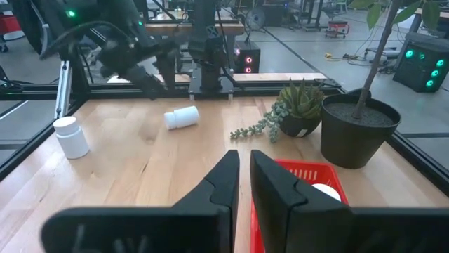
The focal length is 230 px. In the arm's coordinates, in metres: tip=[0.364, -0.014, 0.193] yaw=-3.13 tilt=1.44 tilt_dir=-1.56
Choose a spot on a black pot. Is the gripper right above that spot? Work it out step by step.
Black pot: pixel (353, 140)
Where the gripper would land: below the image
Gap right in the image ≈ 0.196 m
Gap up in the image ≈ 0.221 m
Image right, in the arm's axes = (cos(yaw), sin(yaw)) = (cos(-3.13), sin(-3.13)) = (-1.000, -0.012)
Image up, in the arm's axes = (-sin(yaw), cos(yaw)) = (0.012, -1.000)
Move = gap right × image right + gap up × image up = 0.196 × (-1.000, -0.012) + 0.221 × (0.012, -1.000) = (-0.193, -0.223) m
Target = tip + move = (0.364, -0.014) + (-0.193, -0.223) = (0.171, -0.237) m
Length of the move = √((-0.193)² + (-0.223)²) = 0.295 m
Lined up (within 0.02 m)? 0.295 ≥ 0.02, so no
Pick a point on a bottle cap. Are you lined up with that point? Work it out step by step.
Bottle cap: pixel (66, 126)
Where the gripper would land: below the image
Gap right in the image ≈ -0.283 m
Gap up in the image ≈ 0.256 m
Image right, in the arm's axes = (cos(yaw), sin(yaw)) = (cos(-3.13), sin(-3.13)) = (-1.000, -0.012)
Image up, in the arm's axes = (-sin(yaw), cos(yaw)) = (0.012, -1.000)
Move = gap right × image right + gap up × image up = -0.283 × (-1.000, -0.012) + 0.256 × (0.012, -1.000) = (0.286, -0.253) m
Target = tip + move = (0.364, -0.014) + (0.286, -0.253) = (0.650, -0.267) m
Length of the move = √(0.286² + (-0.253)²) = 0.382 m
Lined up (within 0.02 m)? 0.382 ≥ 0.02, so no
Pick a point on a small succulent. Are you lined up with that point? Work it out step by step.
Small succulent: pixel (298, 101)
Where the gripper would land: below the image
Gap right in the image ≈ 0.130 m
Gap up in the image ≈ 0.315 m
Image right, in the arm's axes = (cos(yaw), sin(yaw)) = (cos(-3.13), sin(-3.13)) = (-1.000, -0.012)
Image up, in the arm's axes = (-sin(yaw), cos(yaw)) = (0.012, -1.000)
Move = gap right × image right + gap up × image up = 0.130 × (-1.000, -0.012) + 0.315 × (0.012, -1.000) = (-0.126, -0.317) m
Target = tip + move = (0.364, -0.014) + (-0.126, -0.317) = (0.238, -0.331) m
Length of the move = √((-0.126)² + (-0.317)²) = 0.341 m
Lined up (within 0.02 m)? 0.341 ≥ 0.02, so no
